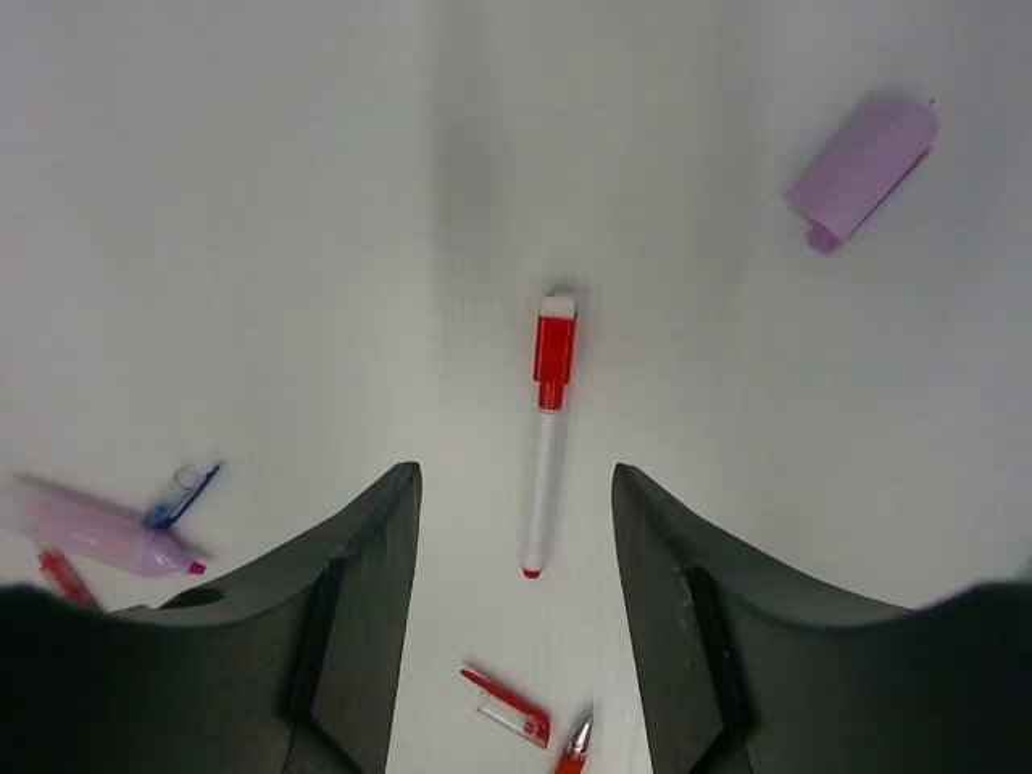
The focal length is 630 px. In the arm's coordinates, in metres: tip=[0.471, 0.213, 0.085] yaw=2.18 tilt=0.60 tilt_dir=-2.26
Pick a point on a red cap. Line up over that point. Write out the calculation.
Red cap: at (557, 321)
Spot straight below the gripper: (558, 387)
Error right in the image: about -0.001 m
Error up in the image: about 0.023 m
Image right, in the arm's axes = (cos(yaw), sin(yaw)) = (cos(2.18), sin(2.18)) = (-0.572, 0.820)
Image up, in the arm's axes = (-sin(yaw), cos(yaw)) = (-0.820, -0.572)
Move = error right * image right + error up * image up = -0.001 * (-0.572, 0.820) + 0.023 * (-0.820, -0.572) = (-0.018, -0.014) m
Target = tip + move = (0.471, 0.213) + (-0.018, -0.014) = (0.453, 0.199) m
Length of the move = sqrt((-0.018)^2 + (-0.014)^2) = 0.023 m
Lined up before moving (within 0.02 m)? 0.023 >= 0.02, so no
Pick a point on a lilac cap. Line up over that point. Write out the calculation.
Lilac cap: at (887, 137)
Spot straight below the gripper: (558, 387)
Error right in the image: about 0.093 m
Error up in the image: about 0.079 m
Image right, in the arm's axes = (cos(yaw), sin(yaw)) = (cos(2.18), sin(2.18)) = (-0.572, 0.820)
Image up, in the arm's axes = (-sin(yaw), cos(yaw)) = (-0.820, -0.572)
Move = error right * image right + error up * image up = 0.093 * (-0.572, 0.820) + 0.079 * (-0.820, -0.572) = (-0.118, 0.031) m
Target = tip + move = (0.471, 0.213) + (-0.118, 0.031) = (0.353, 0.244) m
Length of the move = sqrt((-0.118)^2 + 0.031^2) = 0.122 m
Lined up before moving (within 0.02 m)? 0.122 >= 0.02, so no
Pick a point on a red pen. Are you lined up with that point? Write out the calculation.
Red pen: at (578, 750)
Spot straight below the gripper: (558, 387)
Error right in the image: about 0.008 m
Error up in the image: about -0.168 m
Image right, in the arm's axes = (cos(yaw), sin(yaw)) = (cos(2.18), sin(2.18)) = (-0.572, 0.820)
Image up, in the arm's axes = (-sin(yaw), cos(yaw)) = (-0.820, -0.572)
Move = error right * image right + error up * image up = 0.008 * (-0.572, 0.820) + (-0.168) * (-0.820, -0.572) = (0.133, 0.103) m
Target = tip + move = (0.471, 0.213) + (0.133, 0.103) = (0.604, 0.316) m
Length of the move = sqrt(0.133^2 + 0.103^2) = 0.168 m
Lined up (within 0.02 m)? 0.168 >= 0.02, so no
